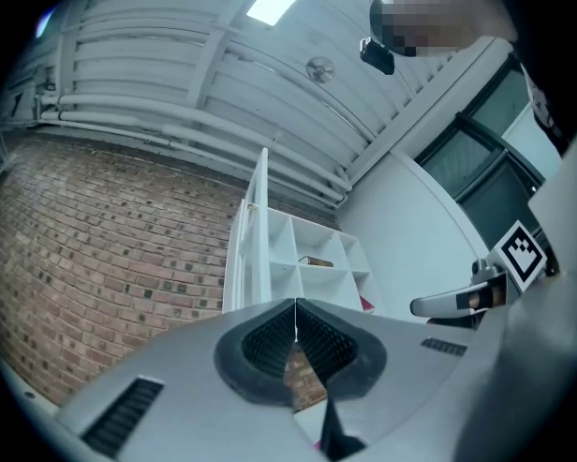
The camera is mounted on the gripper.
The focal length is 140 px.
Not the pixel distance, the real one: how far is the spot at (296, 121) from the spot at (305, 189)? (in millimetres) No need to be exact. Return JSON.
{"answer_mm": 716}

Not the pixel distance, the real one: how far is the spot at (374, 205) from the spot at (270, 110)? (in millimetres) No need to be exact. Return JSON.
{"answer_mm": 1420}

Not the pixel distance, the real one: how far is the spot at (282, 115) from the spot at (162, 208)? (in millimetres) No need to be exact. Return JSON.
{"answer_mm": 1288}

